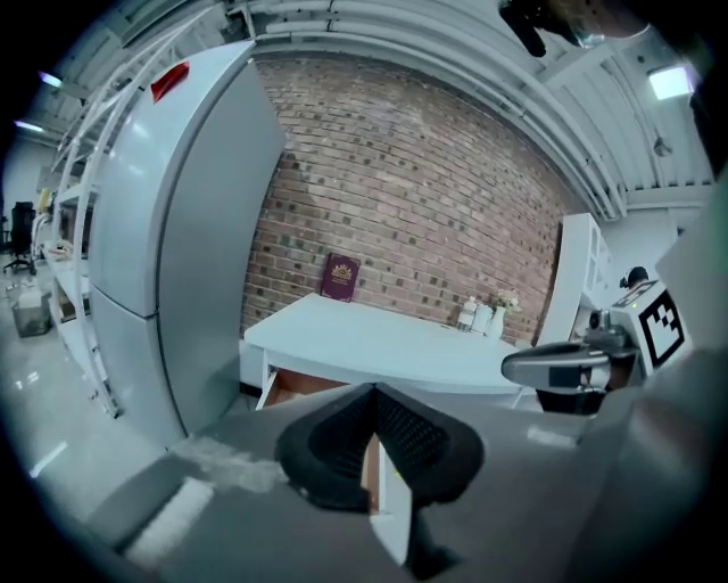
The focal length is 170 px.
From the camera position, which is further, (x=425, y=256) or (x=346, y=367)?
(x=425, y=256)

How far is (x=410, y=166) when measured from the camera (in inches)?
31.43

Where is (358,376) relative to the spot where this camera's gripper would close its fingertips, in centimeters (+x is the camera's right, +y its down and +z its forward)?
(-3.0, 13.4, 25.9)

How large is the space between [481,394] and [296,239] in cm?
96.6

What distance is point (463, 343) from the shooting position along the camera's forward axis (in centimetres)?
66.3

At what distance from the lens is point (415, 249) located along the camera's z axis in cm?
87.8

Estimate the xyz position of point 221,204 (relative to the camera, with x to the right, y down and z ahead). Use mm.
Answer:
(-498, -304, 434)

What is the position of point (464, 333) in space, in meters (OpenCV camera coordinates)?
(0.519, 0.210, 0.847)

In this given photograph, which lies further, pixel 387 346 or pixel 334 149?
pixel 334 149

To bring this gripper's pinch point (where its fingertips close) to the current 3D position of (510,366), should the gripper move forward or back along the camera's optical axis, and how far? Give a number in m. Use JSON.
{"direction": "forward", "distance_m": 0.030}

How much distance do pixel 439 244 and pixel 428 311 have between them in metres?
0.381

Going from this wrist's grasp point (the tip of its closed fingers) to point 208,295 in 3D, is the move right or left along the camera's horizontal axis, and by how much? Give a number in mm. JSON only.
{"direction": "left", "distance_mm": 596}

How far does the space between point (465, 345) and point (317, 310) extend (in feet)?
1.977

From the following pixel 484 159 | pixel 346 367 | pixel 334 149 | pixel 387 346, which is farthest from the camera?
pixel 484 159

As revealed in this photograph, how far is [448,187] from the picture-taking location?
83.7 cm

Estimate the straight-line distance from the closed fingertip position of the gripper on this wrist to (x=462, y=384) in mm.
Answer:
359

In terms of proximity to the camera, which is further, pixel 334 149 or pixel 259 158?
pixel 334 149

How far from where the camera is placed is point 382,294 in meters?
0.897

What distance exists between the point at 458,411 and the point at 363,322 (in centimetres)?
54.0

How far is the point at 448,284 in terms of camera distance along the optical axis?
36.58 inches

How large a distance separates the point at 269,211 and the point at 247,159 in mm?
315

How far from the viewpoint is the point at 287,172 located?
0.737 metres

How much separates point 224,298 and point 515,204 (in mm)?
1783

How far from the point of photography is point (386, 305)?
909 mm

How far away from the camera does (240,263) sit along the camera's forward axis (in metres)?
0.671

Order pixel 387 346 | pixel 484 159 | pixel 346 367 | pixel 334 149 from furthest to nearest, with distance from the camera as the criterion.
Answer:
1. pixel 484 159
2. pixel 334 149
3. pixel 387 346
4. pixel 346 367

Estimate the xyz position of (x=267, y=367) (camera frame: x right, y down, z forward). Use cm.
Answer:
(-23.6, 17.1, 35.0)
